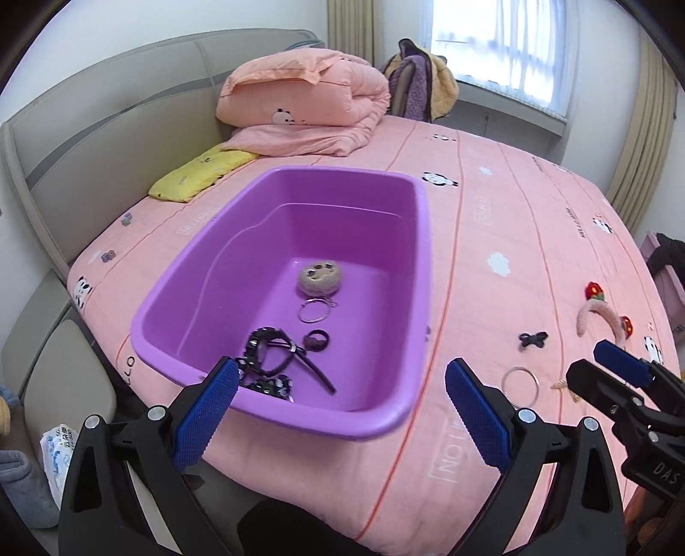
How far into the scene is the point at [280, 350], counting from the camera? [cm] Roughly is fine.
About 38 cm.
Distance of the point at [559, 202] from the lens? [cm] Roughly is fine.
About 75 cm.
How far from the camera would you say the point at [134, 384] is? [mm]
About 329 mm.
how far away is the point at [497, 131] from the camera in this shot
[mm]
About 2128 mm.
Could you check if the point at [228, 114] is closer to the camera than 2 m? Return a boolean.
True
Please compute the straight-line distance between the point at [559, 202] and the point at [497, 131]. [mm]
About 2098 mm.
